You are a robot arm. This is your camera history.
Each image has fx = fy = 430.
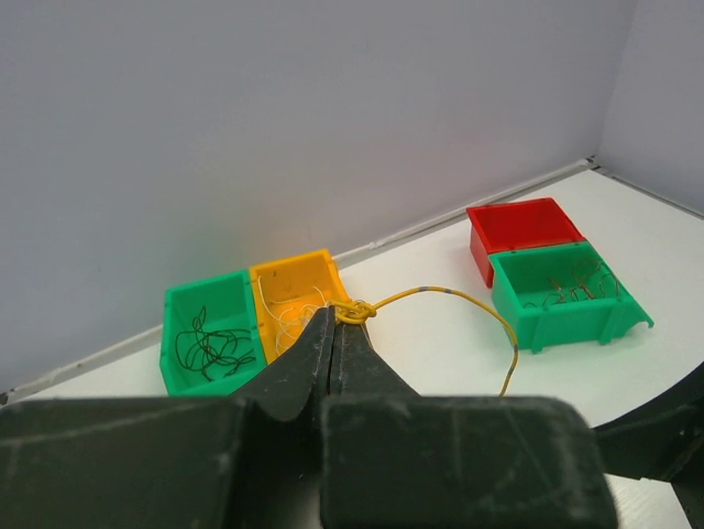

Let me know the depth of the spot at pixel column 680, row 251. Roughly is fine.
67 centimeters
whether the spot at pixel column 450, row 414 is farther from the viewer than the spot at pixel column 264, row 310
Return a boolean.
false
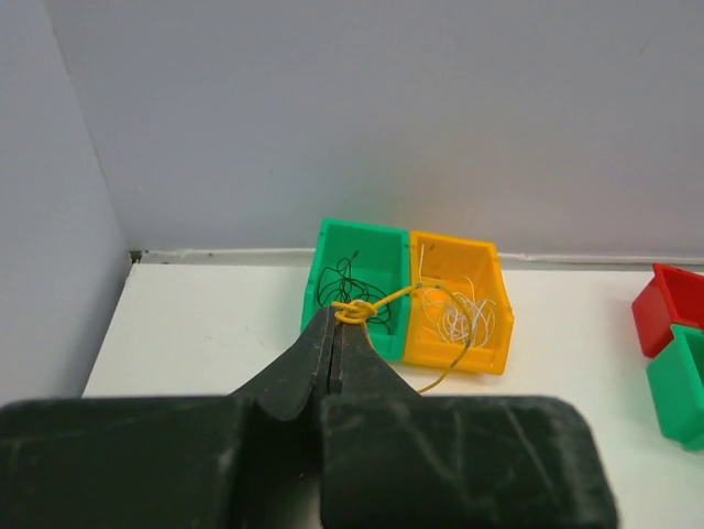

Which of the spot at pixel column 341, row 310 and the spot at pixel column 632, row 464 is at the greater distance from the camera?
the spot at pixel column 632, row 464
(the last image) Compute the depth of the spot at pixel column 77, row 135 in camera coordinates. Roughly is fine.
48 centimeters
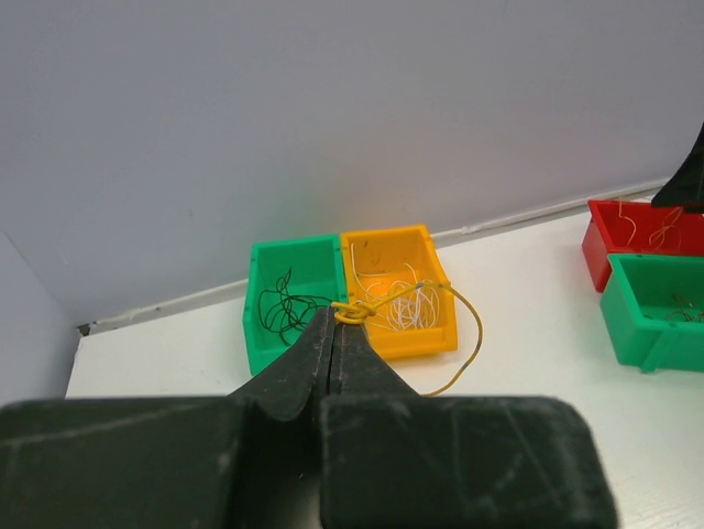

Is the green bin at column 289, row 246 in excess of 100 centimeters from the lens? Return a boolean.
false
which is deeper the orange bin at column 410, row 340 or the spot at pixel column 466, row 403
the orange bin at column 410, row 340
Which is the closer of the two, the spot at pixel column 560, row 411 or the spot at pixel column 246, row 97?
the spot at pixel column 560, row 411
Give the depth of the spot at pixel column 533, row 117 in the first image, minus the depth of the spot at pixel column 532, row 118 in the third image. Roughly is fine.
16 centimeters
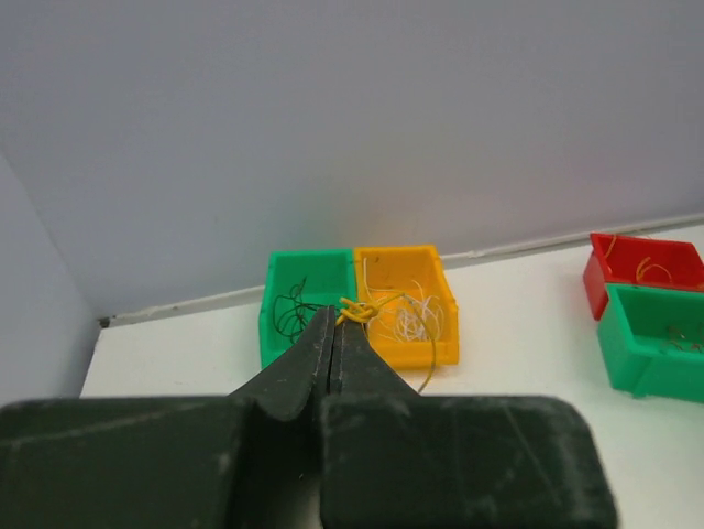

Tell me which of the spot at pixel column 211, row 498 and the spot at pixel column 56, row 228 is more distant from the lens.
the spot at pixel column 56, row 228
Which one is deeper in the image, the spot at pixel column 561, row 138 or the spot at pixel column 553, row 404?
the spot at pixel column 561, row 138
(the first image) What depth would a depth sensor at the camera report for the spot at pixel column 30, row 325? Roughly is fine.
59 centimeters
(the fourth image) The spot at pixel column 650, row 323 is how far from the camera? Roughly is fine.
56 centimeters
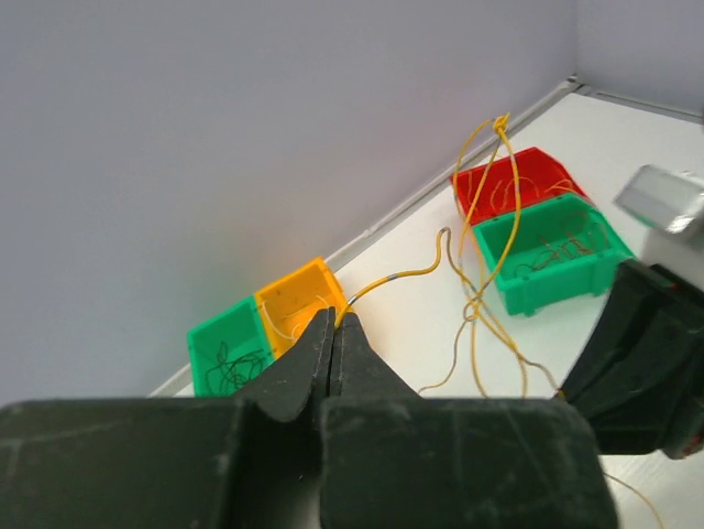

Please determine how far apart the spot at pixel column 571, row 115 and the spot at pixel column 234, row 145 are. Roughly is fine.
62 centimeters
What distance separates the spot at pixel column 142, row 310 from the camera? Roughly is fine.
65 centimeters
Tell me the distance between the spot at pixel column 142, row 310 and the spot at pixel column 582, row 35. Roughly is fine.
94 centimeters
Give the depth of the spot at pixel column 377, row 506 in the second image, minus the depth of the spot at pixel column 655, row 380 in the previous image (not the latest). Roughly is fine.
-46 centimeters
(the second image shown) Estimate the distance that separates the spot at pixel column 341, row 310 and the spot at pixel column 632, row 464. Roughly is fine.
48 centimeters
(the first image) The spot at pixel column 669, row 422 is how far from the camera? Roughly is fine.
24 centimeters
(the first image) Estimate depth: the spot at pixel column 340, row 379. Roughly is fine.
9 centimeters
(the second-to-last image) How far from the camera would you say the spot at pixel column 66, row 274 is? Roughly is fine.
59 centimeters
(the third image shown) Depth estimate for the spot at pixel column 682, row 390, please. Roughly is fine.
46 centimeters
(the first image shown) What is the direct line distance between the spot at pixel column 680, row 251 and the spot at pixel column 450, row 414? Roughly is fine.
82 centimeters
